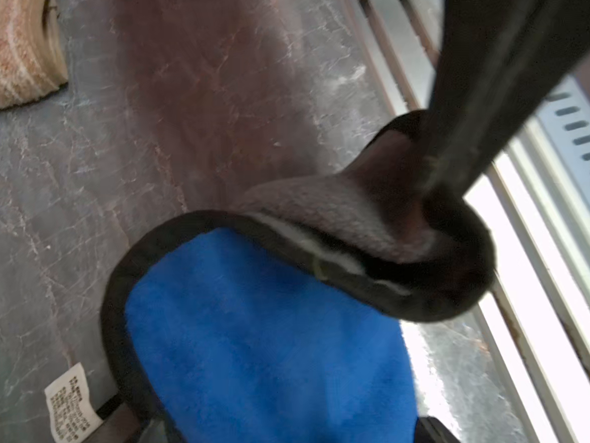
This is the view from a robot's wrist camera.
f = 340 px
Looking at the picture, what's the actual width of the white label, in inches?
0.8 inches

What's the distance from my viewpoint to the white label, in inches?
6.7 inches

